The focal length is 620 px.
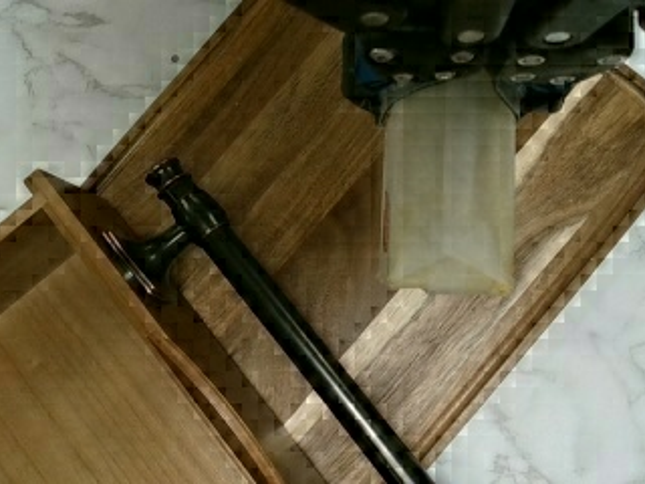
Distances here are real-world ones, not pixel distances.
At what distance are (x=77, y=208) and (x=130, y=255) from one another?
0.141ft

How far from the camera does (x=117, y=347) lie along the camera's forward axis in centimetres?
43.8

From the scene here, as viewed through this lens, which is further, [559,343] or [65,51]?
[65,51]

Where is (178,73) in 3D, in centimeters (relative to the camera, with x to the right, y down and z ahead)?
(-10.8, -12.6, 46.6)

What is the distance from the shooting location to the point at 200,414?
0.35m

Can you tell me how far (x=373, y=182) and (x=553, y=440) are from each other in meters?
0.22

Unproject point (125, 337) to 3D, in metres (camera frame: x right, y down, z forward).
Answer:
(-0.138, 0.067, 0.438)

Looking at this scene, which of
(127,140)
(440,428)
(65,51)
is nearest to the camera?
(440,428)

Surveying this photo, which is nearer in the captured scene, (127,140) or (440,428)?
(440,428)

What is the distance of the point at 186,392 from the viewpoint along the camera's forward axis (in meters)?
0.35

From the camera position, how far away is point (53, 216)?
359mm

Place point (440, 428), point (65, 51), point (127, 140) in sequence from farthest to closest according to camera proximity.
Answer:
point (65, 51) > point (127, 140) > point (440, 428)

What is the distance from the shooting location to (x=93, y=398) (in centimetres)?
43.5

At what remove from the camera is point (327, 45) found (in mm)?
458

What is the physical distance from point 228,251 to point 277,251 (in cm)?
7.0

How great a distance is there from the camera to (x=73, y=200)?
1.233 ft

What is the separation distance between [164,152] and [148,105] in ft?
0.16

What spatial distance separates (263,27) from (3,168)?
0.23 meters

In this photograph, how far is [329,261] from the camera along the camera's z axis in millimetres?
440

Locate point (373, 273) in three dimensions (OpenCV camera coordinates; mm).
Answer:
(36, 22, 437)

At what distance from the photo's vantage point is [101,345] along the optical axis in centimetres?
43.8

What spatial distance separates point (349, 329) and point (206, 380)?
0.381 feet

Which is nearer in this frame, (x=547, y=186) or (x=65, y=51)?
(x=547, y=186)
